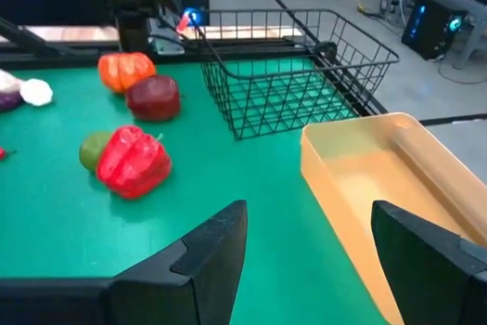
Q1. Is the straight-line separation between the red lumpy pepper and the gripper's fingertips at most 100 millimetres?
A1. no

Q2. which way does the red apple-like toy fruit at [153, 98] move in the image to get to the red lumpy pepper, up or down?
A2. down

Q3. Is the red apple-like toy fruit at [153, 98] right or left of the gripper's fingertips from this viewpoint?
A3. left

Q4. Would advancing the gripper 510 millimetres along its pointing direction leave the fingertips short of the point level with the red apple-like toy fruit at [153, 98]?
A4. no

